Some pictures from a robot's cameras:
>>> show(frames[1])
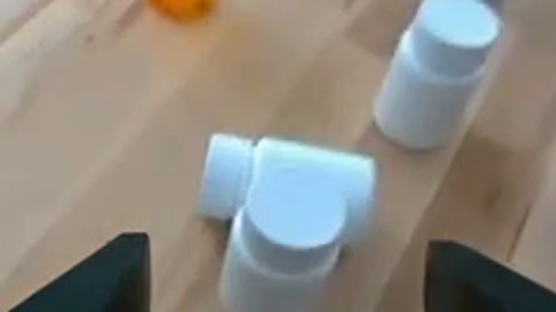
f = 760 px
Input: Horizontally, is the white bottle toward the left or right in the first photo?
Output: Right.
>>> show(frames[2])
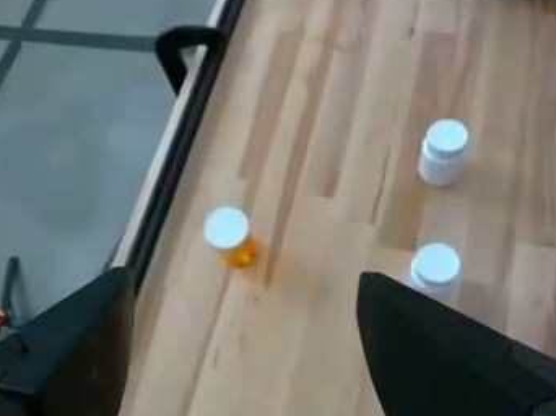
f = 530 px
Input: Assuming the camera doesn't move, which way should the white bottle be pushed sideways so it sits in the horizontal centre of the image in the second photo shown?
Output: Left.
